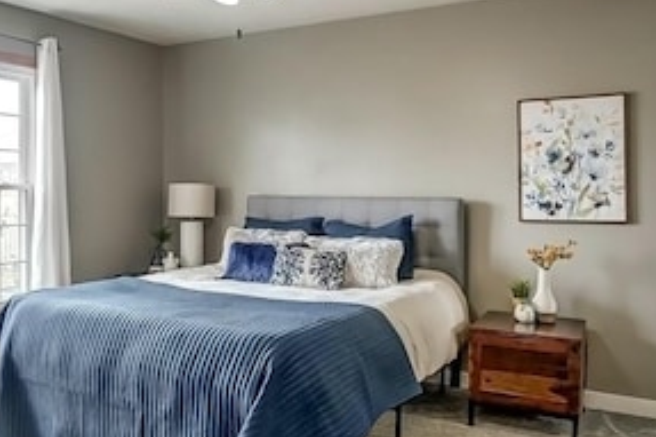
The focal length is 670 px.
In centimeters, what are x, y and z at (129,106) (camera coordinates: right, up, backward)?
(-165, 92, -536)

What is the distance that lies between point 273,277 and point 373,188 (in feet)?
3.74

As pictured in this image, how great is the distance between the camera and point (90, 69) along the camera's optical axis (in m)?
4.93

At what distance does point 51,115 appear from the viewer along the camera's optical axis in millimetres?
4439

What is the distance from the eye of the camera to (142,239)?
5.55m

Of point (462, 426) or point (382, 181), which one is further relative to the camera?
point (382, 181)

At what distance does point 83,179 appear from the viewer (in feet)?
16.1

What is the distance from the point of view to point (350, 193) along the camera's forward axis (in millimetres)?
5002

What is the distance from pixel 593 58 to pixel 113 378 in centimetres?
334

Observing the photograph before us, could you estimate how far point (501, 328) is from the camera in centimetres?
391

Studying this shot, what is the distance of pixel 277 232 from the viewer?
15.1 ft

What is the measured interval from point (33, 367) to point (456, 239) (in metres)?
2.75

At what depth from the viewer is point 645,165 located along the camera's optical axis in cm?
422

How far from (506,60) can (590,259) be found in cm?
134

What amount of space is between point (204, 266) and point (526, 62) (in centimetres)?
265

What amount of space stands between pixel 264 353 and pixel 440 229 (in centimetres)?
233

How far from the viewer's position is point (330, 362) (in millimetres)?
2777

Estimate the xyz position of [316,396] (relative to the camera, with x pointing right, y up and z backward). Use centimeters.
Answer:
(-6, -68, -262)

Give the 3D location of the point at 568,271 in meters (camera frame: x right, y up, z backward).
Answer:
(1.44, -0.32, -4.42)
